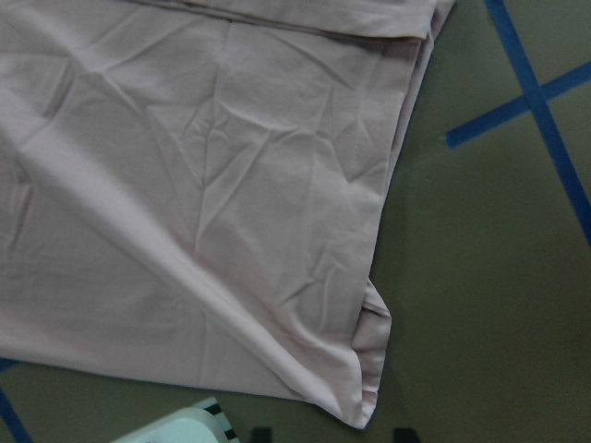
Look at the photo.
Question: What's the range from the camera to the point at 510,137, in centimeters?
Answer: About 26.5 centimeters

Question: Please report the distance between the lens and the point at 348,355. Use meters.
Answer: About 0.274 meters

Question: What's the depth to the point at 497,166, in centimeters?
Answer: About 26.6 centimeters

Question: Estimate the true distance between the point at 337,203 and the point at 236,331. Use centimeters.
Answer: About 10.5 centimeters

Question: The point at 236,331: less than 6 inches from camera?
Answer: No

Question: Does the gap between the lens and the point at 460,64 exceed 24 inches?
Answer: No

